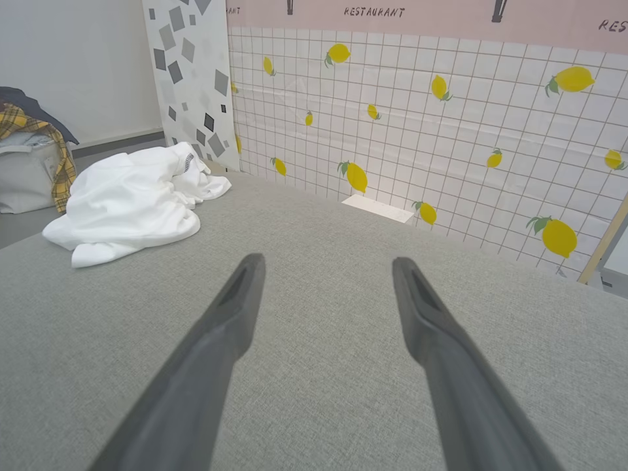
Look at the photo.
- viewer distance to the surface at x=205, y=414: 0.066 m
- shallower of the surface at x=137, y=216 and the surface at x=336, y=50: The surface at x=137, y=216
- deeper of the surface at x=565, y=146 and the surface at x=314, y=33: The surface at x=314, y=33
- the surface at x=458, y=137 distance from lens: 0.829 m
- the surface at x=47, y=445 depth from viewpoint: 0.223 m
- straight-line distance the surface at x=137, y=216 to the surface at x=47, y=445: 0.234 m
